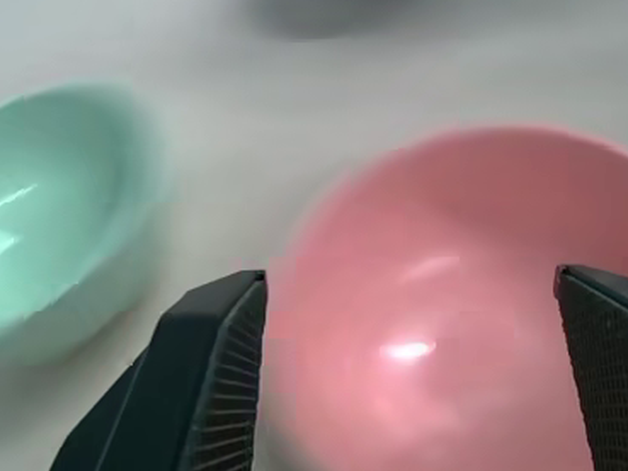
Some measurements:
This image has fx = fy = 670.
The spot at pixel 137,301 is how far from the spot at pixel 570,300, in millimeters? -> Best guess: 231mm.
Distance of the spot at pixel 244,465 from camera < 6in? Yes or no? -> yes
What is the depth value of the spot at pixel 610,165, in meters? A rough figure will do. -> Approximately 0.21m.
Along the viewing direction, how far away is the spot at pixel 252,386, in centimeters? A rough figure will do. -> Depth: 9cm.
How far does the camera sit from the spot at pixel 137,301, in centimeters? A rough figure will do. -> Roughly 30cm.
